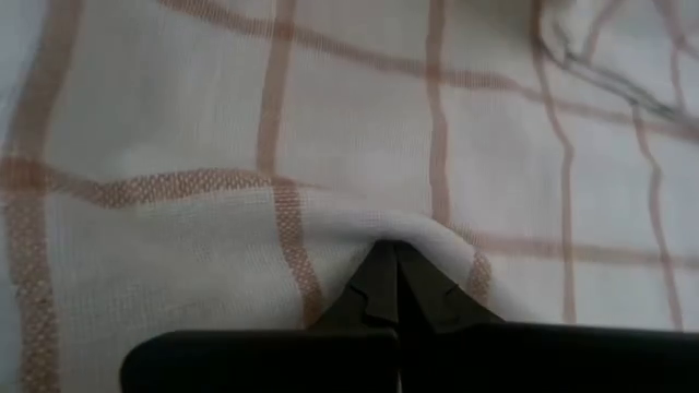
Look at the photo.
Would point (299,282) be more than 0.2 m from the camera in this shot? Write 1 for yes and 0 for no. 0
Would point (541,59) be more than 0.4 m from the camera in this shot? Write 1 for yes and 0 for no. 0
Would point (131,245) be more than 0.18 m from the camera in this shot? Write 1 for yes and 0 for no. 0
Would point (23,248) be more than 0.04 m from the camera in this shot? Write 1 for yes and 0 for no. 1
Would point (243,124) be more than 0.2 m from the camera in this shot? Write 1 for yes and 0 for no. 0
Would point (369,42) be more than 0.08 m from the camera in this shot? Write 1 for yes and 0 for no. 1
